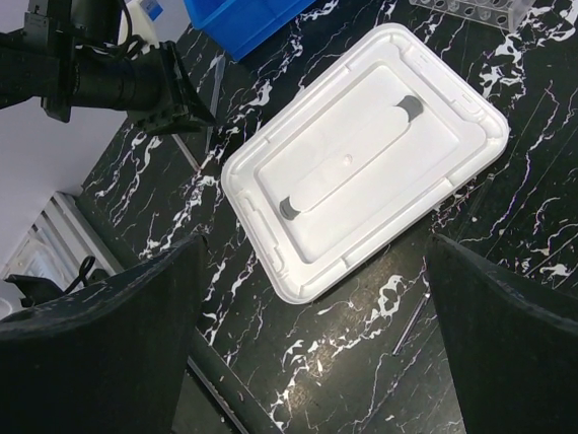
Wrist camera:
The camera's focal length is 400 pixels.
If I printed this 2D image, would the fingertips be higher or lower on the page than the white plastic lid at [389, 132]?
In the 2D image, the fingertips appear lower than the white plastic lid at [389, 132].
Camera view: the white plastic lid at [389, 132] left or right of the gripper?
Right, as far as I can tell.
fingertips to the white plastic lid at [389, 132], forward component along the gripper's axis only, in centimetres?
25.7 cm in the pointing direction.
